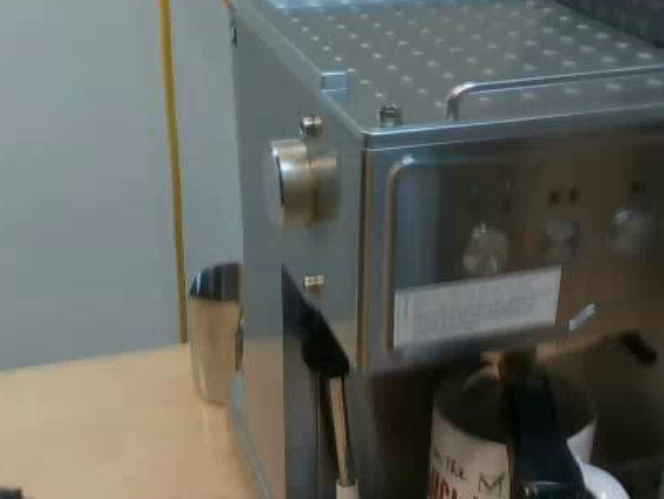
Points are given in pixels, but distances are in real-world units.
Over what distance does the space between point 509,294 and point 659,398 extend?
0.242 metres

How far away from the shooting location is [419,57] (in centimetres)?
43.7

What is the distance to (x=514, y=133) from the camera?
36.3cm

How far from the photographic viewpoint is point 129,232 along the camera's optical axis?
1.208 m

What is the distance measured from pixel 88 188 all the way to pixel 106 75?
13.1cm

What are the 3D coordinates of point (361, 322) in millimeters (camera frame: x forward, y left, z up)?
(380, -11, -28)

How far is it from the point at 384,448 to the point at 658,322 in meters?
0.178

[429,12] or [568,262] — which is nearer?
[568,262]

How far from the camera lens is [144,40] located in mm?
1143

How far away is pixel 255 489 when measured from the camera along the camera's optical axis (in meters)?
0.621

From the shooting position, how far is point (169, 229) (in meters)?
1.225

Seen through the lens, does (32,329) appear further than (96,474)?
Yes

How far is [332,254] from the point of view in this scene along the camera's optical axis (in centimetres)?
40.5

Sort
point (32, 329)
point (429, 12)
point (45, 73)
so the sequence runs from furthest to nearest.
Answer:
point (32, 329), point (45, 73), point (429, 12)

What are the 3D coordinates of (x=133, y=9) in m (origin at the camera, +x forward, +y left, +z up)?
(1.130, 0.218, 0.263)

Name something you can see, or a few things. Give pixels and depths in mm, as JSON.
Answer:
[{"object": "white mug", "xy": [482, 491], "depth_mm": 482}, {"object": "metal jug", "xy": [216, 325], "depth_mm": 731}, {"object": "dark upright bar", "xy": [548, 483], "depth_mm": 369}]

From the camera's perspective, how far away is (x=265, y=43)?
0.475 meters

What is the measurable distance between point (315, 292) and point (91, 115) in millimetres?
779
